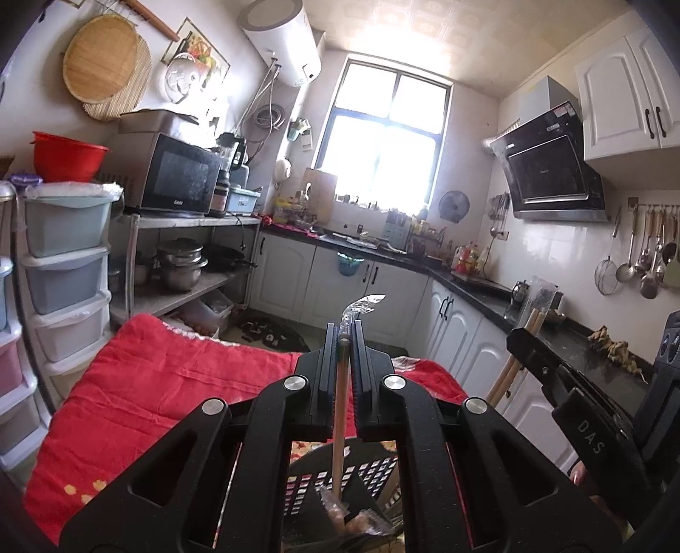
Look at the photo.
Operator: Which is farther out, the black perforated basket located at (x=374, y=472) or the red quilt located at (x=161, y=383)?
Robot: red quilt
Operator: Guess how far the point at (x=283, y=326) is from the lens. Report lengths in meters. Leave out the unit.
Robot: 1.919
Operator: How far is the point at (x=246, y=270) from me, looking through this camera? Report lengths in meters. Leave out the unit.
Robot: 1.767
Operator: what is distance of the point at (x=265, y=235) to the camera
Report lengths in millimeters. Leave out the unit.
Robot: 1817
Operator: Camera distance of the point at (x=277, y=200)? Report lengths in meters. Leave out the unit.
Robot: 2.242
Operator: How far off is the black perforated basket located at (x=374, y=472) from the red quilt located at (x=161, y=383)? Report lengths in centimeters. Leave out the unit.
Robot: 36.6
